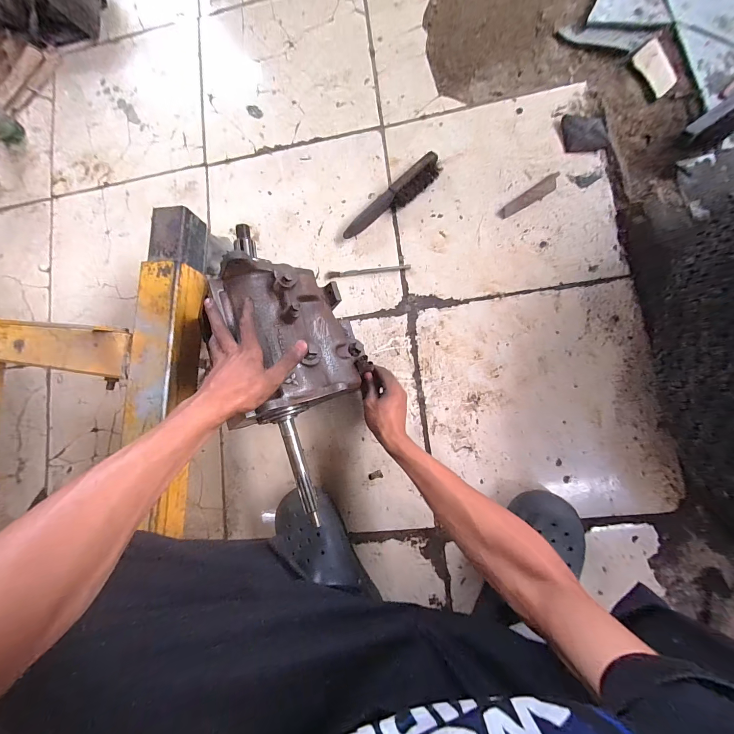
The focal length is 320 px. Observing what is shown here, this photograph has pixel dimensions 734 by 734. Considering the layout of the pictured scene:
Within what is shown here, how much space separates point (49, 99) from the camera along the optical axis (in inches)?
31.41

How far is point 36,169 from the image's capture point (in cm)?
77.6

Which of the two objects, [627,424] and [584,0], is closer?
[627,424]

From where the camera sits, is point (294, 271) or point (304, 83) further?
point (304, 83)

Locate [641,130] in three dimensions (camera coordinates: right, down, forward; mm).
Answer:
(512, -442, 597)

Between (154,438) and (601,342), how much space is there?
66.8cm

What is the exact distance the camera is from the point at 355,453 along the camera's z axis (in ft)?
1.967

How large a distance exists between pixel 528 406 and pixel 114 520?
0.575 metres

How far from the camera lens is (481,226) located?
2.014 feet

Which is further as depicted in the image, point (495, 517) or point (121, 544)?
point (495, 517)

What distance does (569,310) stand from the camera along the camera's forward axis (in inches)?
22.63

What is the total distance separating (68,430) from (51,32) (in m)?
0.986

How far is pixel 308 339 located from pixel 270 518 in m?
0.362

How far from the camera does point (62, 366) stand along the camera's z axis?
0.520 meters

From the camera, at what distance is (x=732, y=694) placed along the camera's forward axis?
204 mm

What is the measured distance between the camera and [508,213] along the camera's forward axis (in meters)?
0.606

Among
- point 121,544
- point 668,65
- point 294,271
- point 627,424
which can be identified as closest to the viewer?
point 121,544

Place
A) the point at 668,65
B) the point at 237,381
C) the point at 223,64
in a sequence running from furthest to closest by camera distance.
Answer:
the point at 223,64
the point at 668,65
the point at 237,381

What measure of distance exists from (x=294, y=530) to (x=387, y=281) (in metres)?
0.478

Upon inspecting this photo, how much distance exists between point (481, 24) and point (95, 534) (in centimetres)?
103.3

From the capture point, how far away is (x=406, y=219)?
0.639 metres

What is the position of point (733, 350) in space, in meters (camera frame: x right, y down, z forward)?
(0.432, -0.019, 0.377)

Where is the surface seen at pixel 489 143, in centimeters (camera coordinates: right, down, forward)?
(24.3, -44.3, 63.2)
